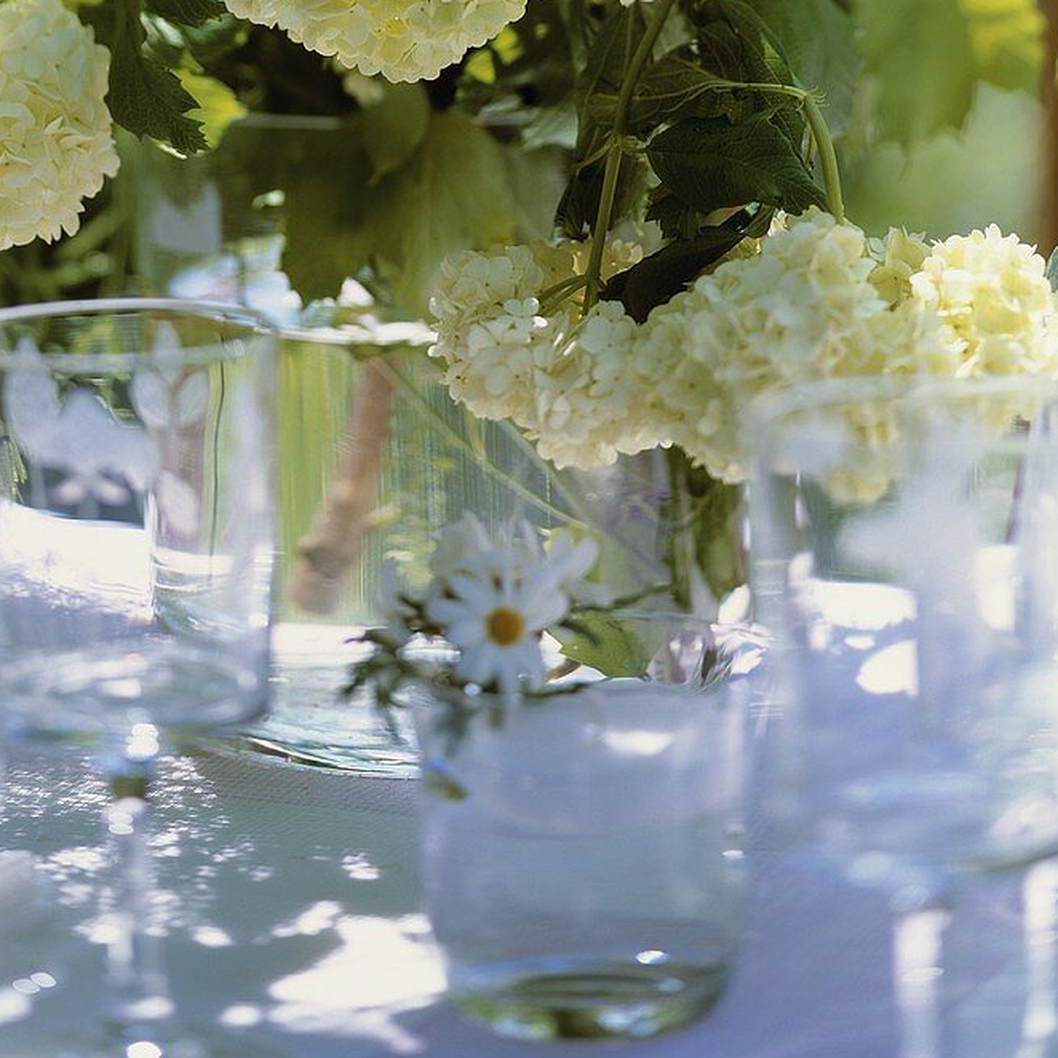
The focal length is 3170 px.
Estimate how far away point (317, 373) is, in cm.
93.8
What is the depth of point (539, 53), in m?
0.977
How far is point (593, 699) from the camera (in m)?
0.745
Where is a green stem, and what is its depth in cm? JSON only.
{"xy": [620, 138], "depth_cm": 86.8}
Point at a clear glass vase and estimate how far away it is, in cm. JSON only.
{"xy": [389, 448], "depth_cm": 92.1}
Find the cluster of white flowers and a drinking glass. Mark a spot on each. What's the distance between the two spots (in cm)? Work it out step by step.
Cluster of white flowers: at (737, 336), depth: about 78.4 cm
Drinking glass: at (593, 838), depth: about 72.8 cm
Difference in the image plane: about 12.0 cm
Depth difference = 78.4 - 72.8 = 5.6 cm
Straight-line distance = sqrt(difference in the image plane^2 + depth difference^2) = sqrt(12.0^2 + 5.6^2) = 13.2 cm
